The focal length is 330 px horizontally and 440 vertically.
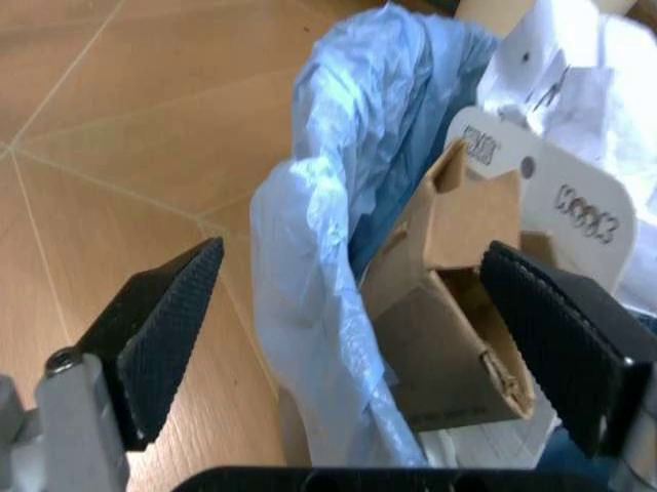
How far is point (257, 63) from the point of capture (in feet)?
1.65

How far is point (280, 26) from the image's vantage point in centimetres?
55.6

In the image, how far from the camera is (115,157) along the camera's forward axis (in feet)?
1.23

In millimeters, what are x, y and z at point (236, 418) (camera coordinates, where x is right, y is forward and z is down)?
(-82, 304, 118)

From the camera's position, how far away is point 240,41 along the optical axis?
51.2 centimetres

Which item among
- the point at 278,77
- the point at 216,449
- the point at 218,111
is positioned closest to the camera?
the point at 216,449

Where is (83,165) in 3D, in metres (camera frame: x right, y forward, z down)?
(-0.265, 0.360, -0.067)

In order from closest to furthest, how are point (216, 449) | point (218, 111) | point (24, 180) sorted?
point (216, 449) < point (24, 180) < point (218, 111)

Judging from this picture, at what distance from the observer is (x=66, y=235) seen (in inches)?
12.83

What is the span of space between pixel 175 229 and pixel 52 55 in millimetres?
238

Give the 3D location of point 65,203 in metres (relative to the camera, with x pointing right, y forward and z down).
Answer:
(-0.268, 0.338, -0.034)

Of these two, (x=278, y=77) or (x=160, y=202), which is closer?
(x=160, y=202)

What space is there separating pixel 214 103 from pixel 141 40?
0.12 meters

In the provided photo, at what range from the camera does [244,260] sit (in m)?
0.37

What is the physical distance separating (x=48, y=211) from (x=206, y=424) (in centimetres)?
22.7

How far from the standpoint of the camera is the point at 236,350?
328 mm

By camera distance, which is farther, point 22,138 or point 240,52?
point 240,52

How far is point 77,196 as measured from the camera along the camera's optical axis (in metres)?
0.34

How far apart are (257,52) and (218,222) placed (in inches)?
9.68

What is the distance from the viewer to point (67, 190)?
34.4 cm

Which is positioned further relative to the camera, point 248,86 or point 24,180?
point 248,86

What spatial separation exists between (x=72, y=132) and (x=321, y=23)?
41.4 centimetres

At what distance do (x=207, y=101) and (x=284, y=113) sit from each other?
0.10 m
